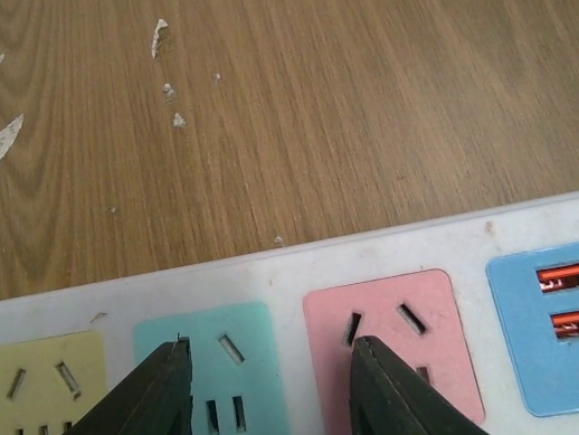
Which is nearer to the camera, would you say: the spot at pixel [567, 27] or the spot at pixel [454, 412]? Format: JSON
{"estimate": "spot at pixel [454, 412]"}
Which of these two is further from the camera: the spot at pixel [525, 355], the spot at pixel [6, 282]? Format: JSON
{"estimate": "spot at pixel [6, 282]"}
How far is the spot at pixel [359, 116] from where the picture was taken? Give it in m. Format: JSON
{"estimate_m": 0.143}
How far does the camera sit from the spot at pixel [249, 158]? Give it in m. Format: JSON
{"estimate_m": 0.144}
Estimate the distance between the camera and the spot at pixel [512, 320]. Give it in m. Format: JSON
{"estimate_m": 0.096}
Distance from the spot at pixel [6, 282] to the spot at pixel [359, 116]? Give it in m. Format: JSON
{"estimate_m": 0.131}
